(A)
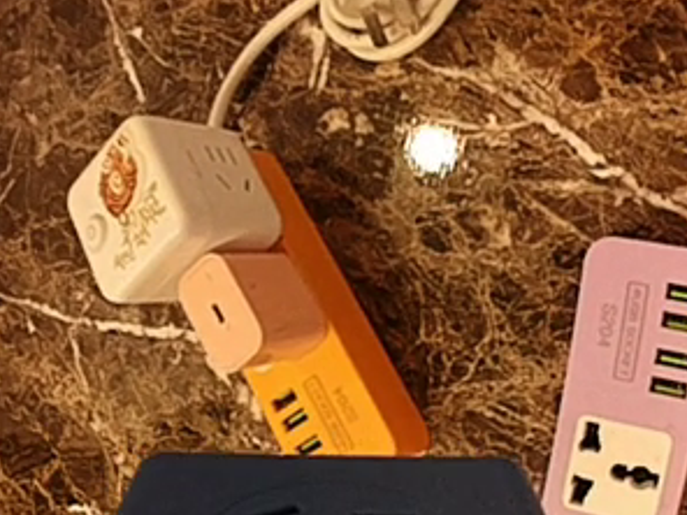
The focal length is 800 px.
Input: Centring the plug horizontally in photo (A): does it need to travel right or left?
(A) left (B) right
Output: (B)
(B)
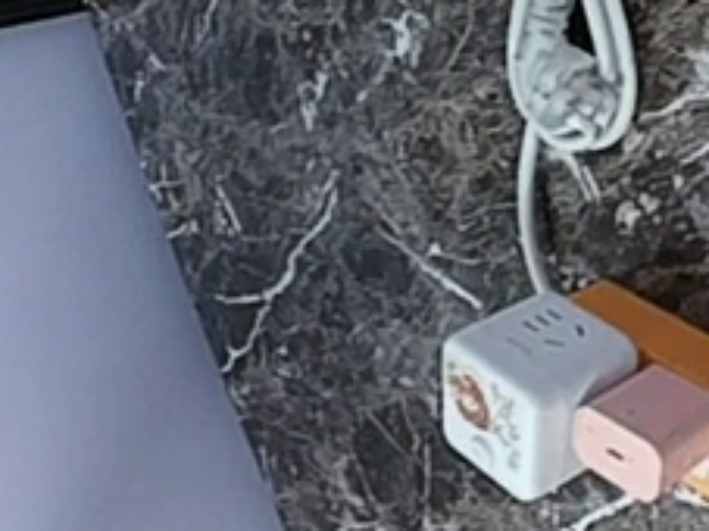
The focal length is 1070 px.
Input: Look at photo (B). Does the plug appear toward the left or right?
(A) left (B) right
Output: (B)
